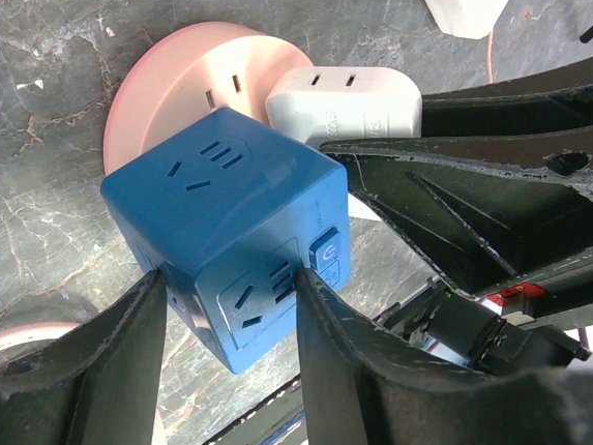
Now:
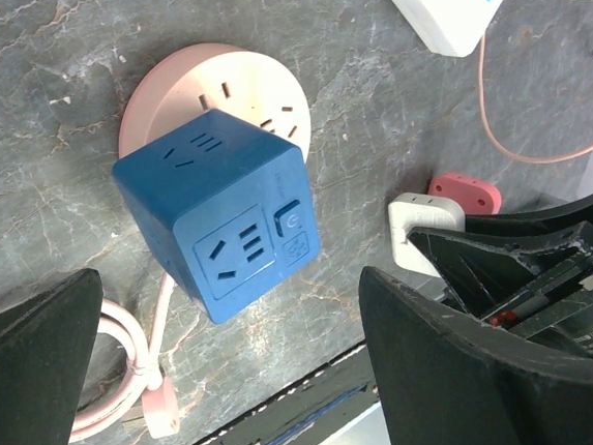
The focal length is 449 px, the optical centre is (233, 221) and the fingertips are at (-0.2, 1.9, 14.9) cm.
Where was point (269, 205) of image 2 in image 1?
[305, 237]
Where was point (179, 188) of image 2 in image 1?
[197, 223]
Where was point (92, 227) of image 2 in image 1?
[71, 239]
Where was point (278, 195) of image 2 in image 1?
[316, 224]
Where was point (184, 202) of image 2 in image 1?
[207, 245]
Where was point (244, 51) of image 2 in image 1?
[257, 34]
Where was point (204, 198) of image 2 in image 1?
[232, 239]
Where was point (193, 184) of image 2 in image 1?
[214, 218]
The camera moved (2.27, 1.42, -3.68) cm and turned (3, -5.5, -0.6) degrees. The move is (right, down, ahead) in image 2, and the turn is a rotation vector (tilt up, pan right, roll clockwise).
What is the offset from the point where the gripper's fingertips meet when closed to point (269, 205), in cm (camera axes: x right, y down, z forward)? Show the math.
Match in image 1: (305, 237)
Lens distortion: small
Corrected for the turn = (305, 237) rotated by (-3, 5.5, 0.6) degrees = (350, 262)
Shift in x = 350 − 269 = 81 px
Pixels from centre = 350 − 233 = 117 px
Depth = (focal length × move right − pixels from centre × move ahead) ÷ shift = (449 × 2.27 − 117 × (-3.68)) ÷ 81 = (1019.23 − (-430.56)) ÷ 81 = 1449.79 ÷ 81 = 17.9 cm
Right of the camera = (x − centre x) × depth ÷ focal length = (269 − 233) × 17.9 ÷ 449 = 1.4 cm
Down from the camera = (y − centre y) × depth ÷ focal length = (205 − 221) × 17.9 ÷ 449 = -0.6 cm
From the fingertips = (right, down, depth) − fingertips = (1.4, -0.6, 17.9) − (-0.2, 1.9, 14.9) = (1.6, -2.5, 3.0) cm
Is that point where the fingertips would close? no
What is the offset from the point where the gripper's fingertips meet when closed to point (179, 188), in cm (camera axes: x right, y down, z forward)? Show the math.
Match in image 1: (197, 223)
Lens distortion: small
Corrected for the turn = (197, 223) rotated by (-3, 5.5, 0.6) degrees = (240, 246)
Shift in x = 240 − 179 = 61 px
Pixels from centre = 240 − 233 = 7 px
Depth = (focal length × move right − pixels from centre × move ahead) ÷ shift = (449 × 2.27 − 7 × (-3.68)) ÷ 61 = (1019.23 − (-25.76)) ÷ 61 = 1044.99 ÷ 61 = 17.1 cm
Right of the camera = (x − centre x) × depth ÷ focal length = (179 − 233) × 17.1 ÷ 449 = -2.1 cm
Down from the camera = (y − centre y) × depth ÷ focal length = (188 − 221) × 17.1 ÷ 449 = -1.3 cm
From the fingertips = (right, down, depth) − fingertips = (-2.1, -1.3, 17.1) − (-0.2, 1.9, 14.9) = (-1.9, -3.2, 2.2) cm
Is that point where the fingertips would close? no
